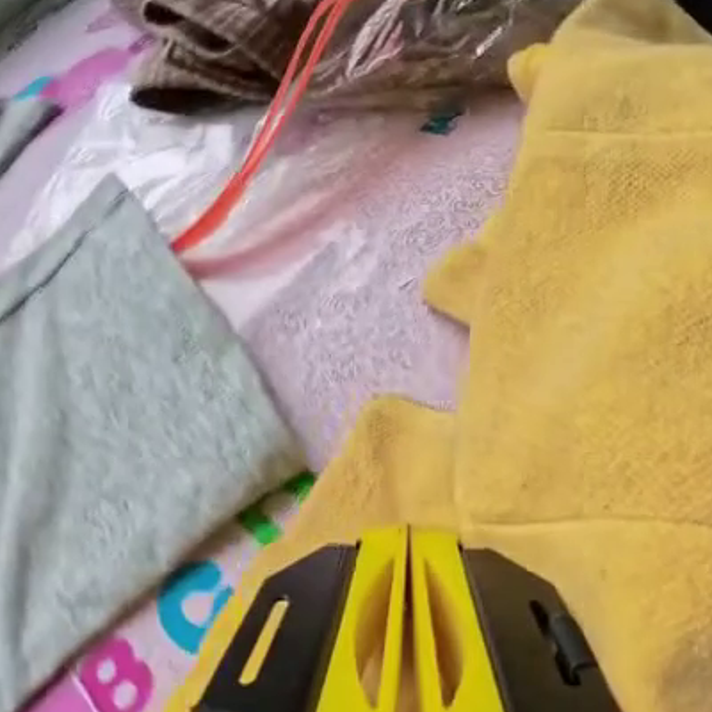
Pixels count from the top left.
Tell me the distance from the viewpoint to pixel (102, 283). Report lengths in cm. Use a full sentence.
The range from the camera to pixel (102, 283) is 29.1 cm.
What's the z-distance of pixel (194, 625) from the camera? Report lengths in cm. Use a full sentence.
Pixel (194, 625) is at a depth of 21.1 cm.
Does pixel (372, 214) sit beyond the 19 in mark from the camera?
No.
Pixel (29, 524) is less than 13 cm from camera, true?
No.
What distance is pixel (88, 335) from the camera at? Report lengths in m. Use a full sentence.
Pixel (88, 335) lies at roughly 0.275 m from the camera.
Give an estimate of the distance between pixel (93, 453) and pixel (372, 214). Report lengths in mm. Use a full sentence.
The direct distance between pixel (93, 453) and pixel (372, 214) works out to 197 mm.
